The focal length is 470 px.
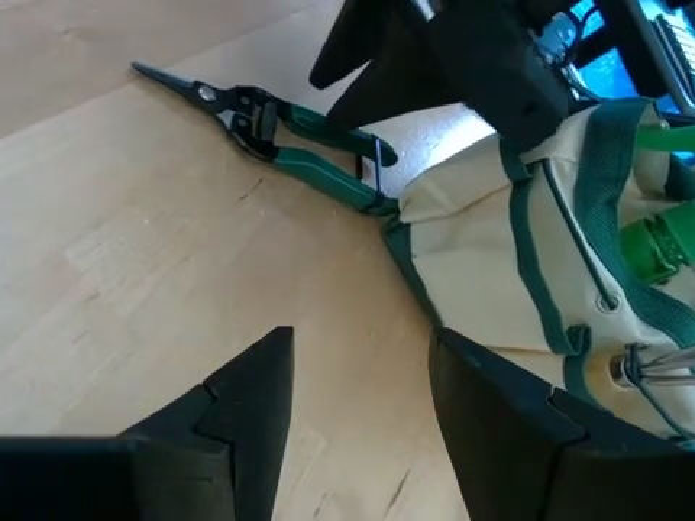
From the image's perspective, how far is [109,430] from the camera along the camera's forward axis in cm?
16.2

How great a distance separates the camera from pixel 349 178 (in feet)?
0.90

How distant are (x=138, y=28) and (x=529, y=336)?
246 mm

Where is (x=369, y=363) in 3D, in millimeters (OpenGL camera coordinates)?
(12, -57, -258)

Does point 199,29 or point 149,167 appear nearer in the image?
point 149,167

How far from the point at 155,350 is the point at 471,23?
17.3cm

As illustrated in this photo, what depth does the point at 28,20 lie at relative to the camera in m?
0.19

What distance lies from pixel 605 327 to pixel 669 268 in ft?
0.22

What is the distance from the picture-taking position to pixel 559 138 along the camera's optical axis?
218mm

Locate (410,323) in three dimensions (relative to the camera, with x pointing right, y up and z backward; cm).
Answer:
(3.8, -3.9, -29.2)

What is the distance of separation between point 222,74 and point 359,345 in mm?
168

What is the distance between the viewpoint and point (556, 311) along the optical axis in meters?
0.22

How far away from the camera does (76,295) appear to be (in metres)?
0.17

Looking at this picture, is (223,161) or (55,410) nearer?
(55,410)

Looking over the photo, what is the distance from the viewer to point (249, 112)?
0.808 ft

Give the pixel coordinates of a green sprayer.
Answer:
[681, 217]

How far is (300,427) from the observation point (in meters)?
0.21

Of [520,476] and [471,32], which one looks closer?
[520,476]
